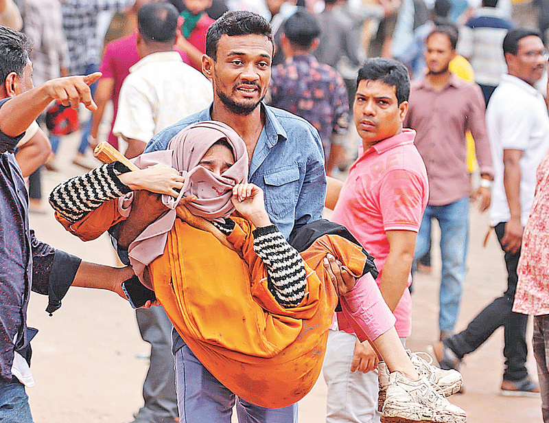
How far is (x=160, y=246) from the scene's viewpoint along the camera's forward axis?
5.17m

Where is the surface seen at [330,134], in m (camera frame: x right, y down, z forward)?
(0.48, -0.66, 13.81)

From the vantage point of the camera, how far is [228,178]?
520 cm

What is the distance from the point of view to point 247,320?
202 inches

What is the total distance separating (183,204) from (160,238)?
0.14 m

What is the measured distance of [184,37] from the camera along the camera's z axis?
13.8m

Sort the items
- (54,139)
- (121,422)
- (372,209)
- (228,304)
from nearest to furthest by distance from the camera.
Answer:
(228,304) → (372,209) → (121,422) → (54,139)

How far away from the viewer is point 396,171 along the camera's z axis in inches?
273

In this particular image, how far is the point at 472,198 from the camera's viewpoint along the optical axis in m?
12.5

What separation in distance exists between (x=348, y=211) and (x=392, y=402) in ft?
5.60

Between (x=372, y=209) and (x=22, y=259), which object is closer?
(x=22, y=259)

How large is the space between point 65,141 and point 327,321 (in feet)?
66.1

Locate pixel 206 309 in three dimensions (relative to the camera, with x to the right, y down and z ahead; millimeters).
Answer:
(-217, 311, 5109)

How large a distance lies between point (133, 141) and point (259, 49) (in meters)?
4.11

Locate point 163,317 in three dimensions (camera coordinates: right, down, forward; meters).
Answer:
(-0.62, 0.60, 9.05)

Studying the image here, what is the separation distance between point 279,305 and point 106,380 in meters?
5.42

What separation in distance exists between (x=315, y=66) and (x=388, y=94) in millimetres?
5624

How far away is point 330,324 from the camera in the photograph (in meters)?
5.41

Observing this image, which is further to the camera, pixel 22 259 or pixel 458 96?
pixel 458 96

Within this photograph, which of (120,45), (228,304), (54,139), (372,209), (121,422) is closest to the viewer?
(228,304)

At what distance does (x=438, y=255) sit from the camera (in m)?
18.7

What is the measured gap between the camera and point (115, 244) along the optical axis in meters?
5.54

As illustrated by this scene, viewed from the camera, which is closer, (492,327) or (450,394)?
(450,394)
